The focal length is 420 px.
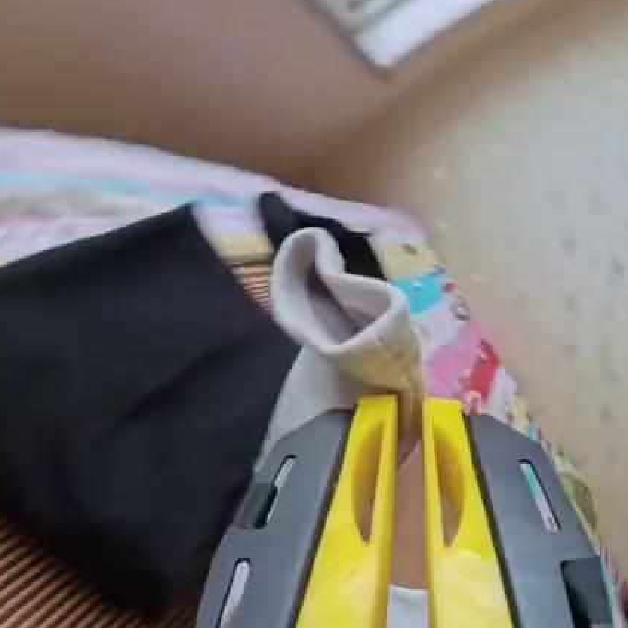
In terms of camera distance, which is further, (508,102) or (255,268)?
(508,102)

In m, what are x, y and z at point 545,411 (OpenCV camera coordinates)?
(1.141, 0.452, 1.816)

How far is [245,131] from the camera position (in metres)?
1.744

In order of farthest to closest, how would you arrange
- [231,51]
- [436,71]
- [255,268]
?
1. [436,71]
2. [231,51]
3. [255,268]

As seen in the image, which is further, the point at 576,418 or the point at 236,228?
the point at 576,418

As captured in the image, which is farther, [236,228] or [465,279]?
[465,279]

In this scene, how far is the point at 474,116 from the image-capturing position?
1867mm

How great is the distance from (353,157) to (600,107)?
1.259 meters

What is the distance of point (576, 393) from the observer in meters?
1.733

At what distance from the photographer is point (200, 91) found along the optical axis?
143.4 centimetres

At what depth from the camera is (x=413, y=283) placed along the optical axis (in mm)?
1573

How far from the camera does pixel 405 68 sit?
5.809 feet

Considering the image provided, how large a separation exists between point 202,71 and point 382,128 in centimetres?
105.5

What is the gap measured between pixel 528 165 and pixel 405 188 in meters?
0.617

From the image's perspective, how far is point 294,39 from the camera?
1401 millimetres

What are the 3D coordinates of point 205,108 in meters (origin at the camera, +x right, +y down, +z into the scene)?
(-0.432, -0.775, 1.524)

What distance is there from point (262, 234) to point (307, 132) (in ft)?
4.044

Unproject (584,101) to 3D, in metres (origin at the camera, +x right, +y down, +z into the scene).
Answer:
(1.169, -1.074, 1.596)

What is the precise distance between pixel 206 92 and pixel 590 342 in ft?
6.365

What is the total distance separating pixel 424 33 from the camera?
158.8 cm

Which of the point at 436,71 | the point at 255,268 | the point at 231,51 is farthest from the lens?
the point at 436,71

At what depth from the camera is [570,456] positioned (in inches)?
69.09

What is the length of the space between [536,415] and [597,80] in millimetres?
1696
